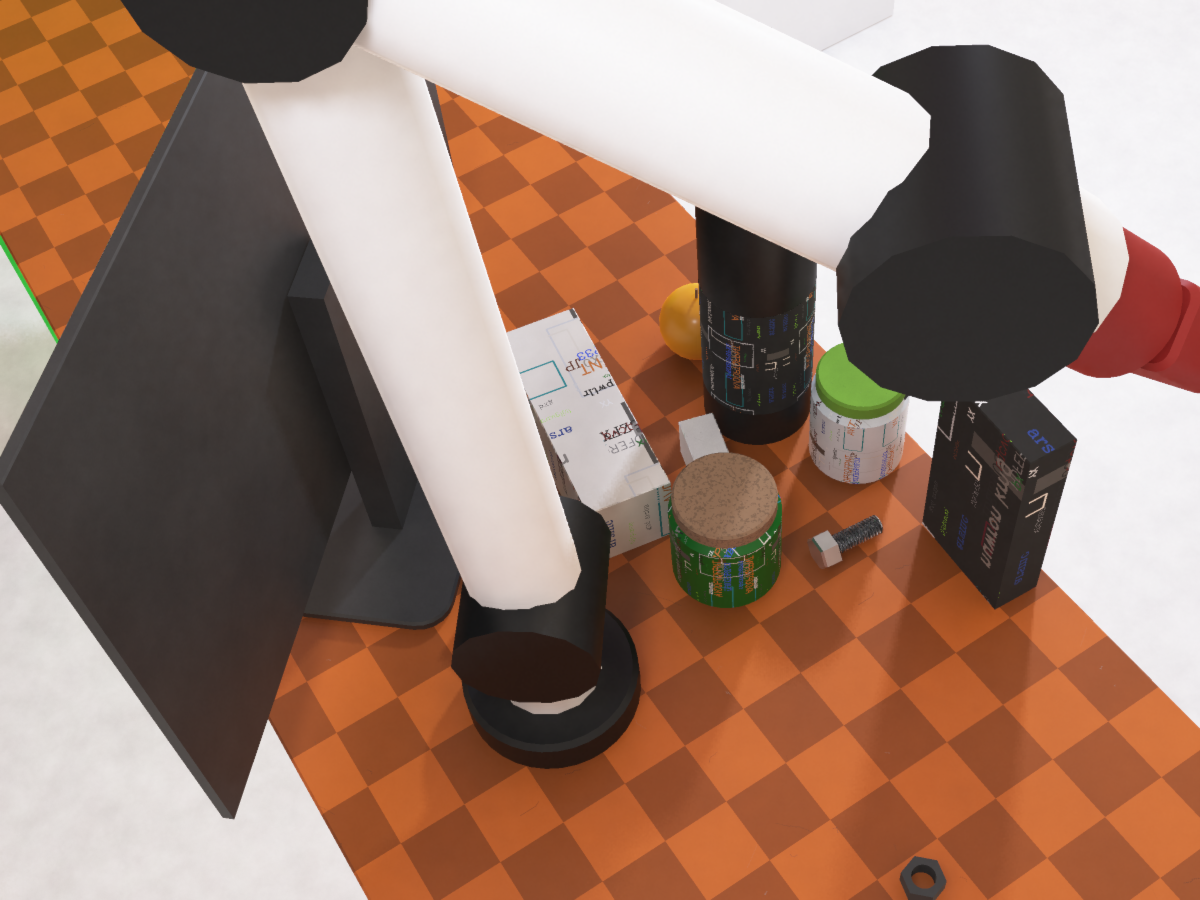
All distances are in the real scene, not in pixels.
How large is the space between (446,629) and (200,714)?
266 mm

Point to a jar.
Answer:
(725,530)

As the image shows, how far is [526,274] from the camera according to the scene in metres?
1.36

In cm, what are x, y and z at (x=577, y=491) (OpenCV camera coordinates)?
(-1.7, 3.1, 113.2)

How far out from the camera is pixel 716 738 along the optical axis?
1.08 meters

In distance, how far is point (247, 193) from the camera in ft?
2.99

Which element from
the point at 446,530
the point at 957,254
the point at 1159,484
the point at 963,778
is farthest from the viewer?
the point at 1159,484

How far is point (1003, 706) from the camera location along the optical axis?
3.524 ft

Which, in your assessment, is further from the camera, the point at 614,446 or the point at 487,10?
the point at 614,446

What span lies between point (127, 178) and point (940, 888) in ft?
3.31

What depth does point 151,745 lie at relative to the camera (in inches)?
83.38

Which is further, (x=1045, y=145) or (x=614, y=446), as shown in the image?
(x=614, y=446)

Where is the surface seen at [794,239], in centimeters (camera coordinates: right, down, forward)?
(7.6, -8.2, 59.4)

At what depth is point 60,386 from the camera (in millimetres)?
723

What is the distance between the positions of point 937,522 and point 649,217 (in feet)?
1.38

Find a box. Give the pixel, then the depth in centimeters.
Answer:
[997,489], 103.0 centimeters

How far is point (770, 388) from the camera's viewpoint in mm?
1171

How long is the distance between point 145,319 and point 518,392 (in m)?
0.20

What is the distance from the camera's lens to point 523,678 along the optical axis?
987 mm
